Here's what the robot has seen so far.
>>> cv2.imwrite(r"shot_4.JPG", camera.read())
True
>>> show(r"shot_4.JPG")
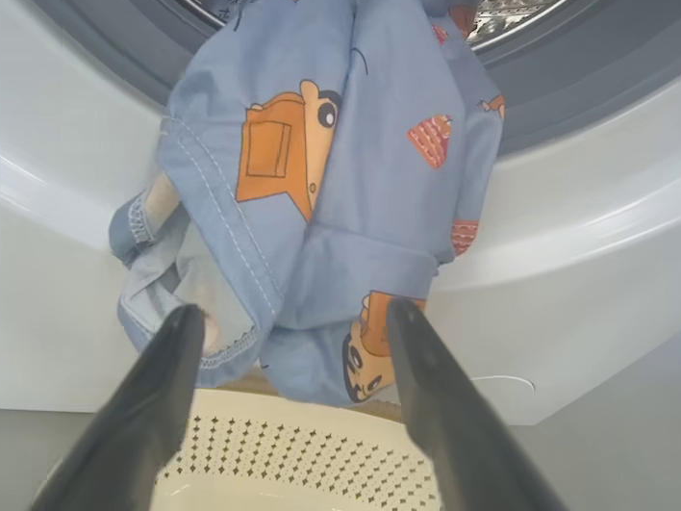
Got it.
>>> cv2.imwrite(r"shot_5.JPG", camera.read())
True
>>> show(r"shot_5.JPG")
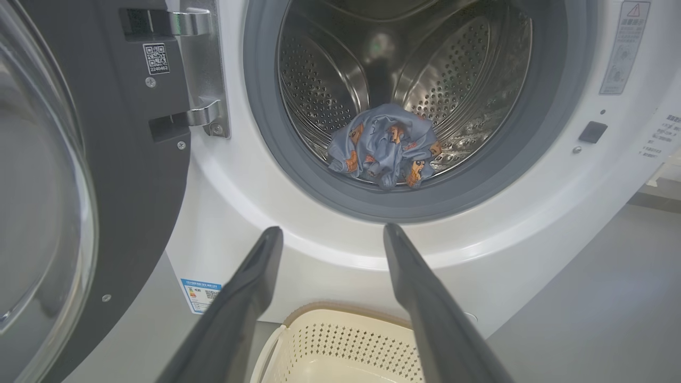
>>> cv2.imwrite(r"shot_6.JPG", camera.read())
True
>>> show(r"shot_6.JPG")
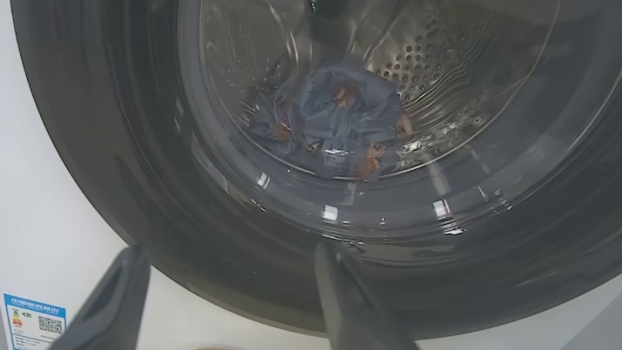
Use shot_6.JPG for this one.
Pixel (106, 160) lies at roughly 282 mm from the camera.
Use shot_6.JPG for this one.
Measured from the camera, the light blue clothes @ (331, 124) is 405 mm away.
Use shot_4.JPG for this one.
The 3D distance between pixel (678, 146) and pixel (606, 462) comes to 386 mm.
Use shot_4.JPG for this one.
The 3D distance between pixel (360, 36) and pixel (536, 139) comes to 100 mm.
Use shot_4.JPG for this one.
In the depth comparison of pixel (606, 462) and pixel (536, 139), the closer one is pixel (536, 139).
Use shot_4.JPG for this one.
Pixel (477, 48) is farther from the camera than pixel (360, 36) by 74 mm.
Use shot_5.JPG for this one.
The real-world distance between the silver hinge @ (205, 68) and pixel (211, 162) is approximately 104 mm.
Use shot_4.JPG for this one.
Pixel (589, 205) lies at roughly 261 mm from the camera.
